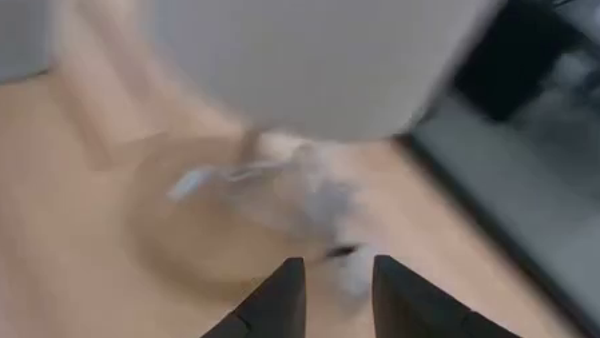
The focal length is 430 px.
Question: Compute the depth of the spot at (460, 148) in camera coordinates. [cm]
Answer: 228.0 cm

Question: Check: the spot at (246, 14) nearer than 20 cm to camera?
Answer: yes

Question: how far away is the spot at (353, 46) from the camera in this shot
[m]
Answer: 0.171 m

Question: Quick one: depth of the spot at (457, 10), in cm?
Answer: 17.5 cm

